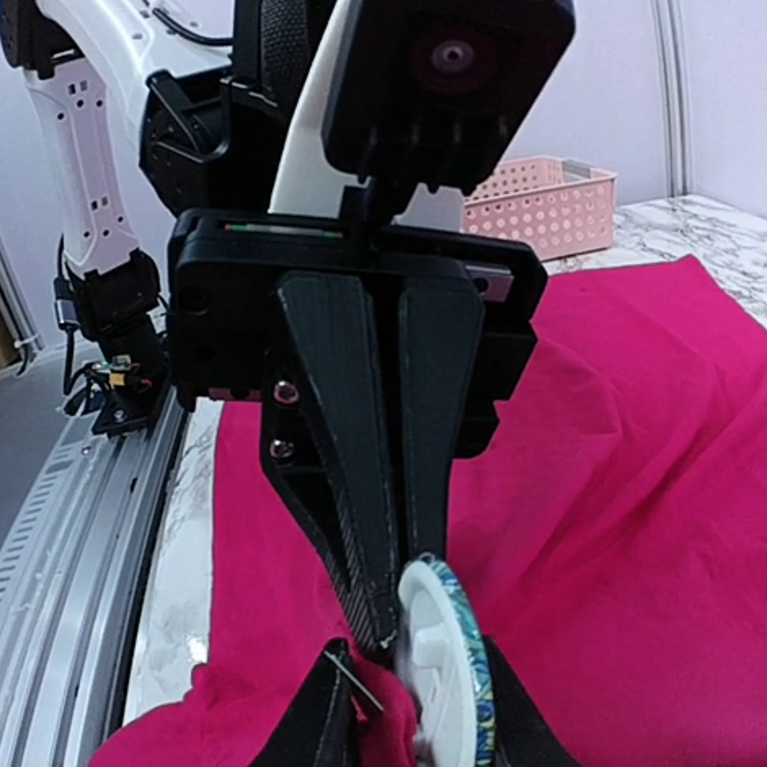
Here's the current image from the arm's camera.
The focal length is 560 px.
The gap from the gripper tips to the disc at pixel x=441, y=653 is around 0.02 m.
